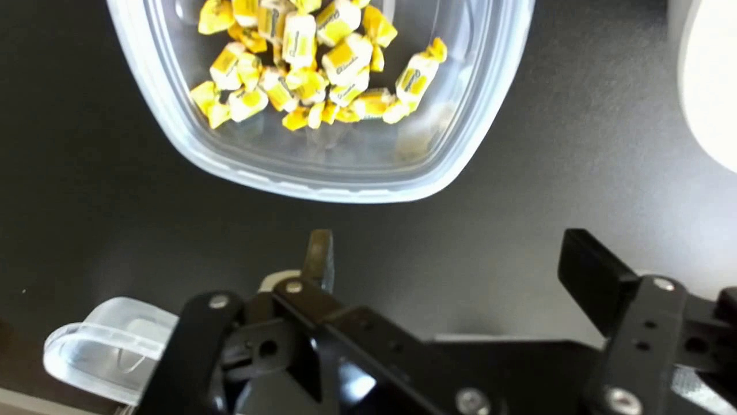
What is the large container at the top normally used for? Storing food or small items
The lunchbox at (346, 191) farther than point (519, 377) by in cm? 16
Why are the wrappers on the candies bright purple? The wrappers aren't purple; they are yellow and white.
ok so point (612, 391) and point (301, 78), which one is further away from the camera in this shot point (301, 78)
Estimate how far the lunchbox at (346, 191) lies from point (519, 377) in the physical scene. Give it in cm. 18
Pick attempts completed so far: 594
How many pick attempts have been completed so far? 594 pick attempts have been completed so far.
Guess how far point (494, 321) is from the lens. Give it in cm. 43
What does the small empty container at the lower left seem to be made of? Clear plastic
